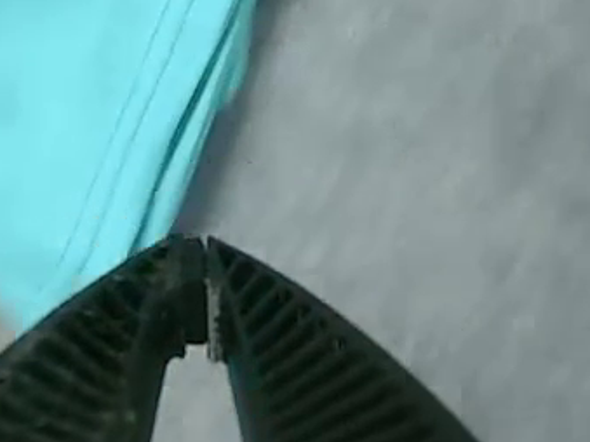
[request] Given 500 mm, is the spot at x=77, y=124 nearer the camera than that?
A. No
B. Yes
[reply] B
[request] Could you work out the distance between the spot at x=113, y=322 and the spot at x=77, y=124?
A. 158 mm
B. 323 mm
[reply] A
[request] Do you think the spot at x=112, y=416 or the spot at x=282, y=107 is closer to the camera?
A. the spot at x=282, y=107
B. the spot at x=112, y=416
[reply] B
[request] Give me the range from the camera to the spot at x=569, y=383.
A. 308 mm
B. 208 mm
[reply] A
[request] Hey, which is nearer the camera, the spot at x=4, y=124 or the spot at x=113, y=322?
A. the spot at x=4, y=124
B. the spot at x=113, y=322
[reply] B
